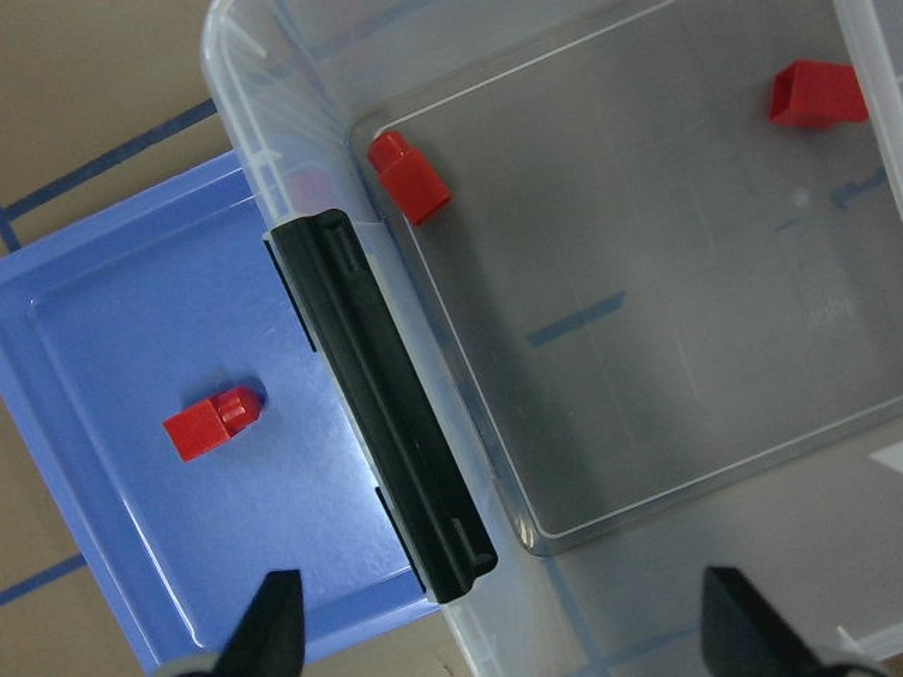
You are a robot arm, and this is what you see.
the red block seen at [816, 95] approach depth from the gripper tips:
26.8 centimeters
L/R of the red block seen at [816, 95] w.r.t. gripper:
right
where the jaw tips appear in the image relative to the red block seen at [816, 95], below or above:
below
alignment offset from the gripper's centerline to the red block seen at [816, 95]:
right 21.4 centimeters, up 18.5 centimeters
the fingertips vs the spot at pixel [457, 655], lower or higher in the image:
higher
